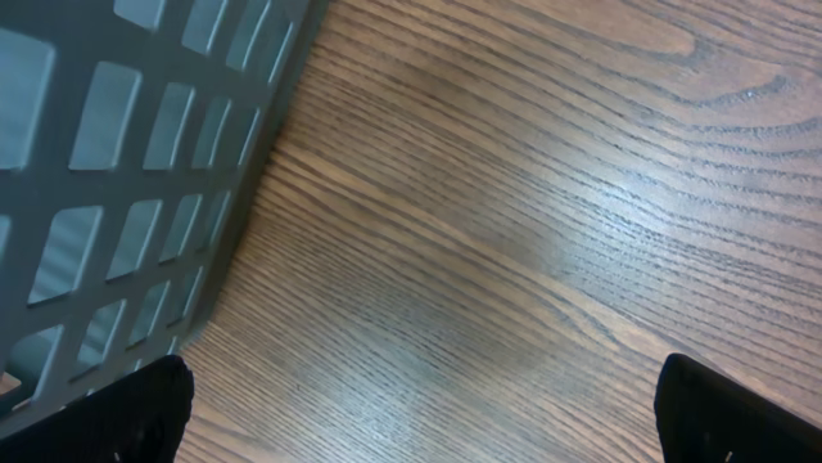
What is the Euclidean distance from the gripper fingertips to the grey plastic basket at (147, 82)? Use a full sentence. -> From the fingertips, the distance to the grey plastic basket at (147, 82) comes to 10 centimeters.
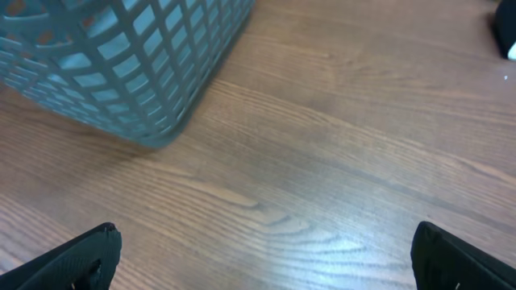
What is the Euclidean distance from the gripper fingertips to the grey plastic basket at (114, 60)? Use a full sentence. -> From the fingertips, the distance to the grey plastic basket at (114, 60) comes to 18 centimeters.
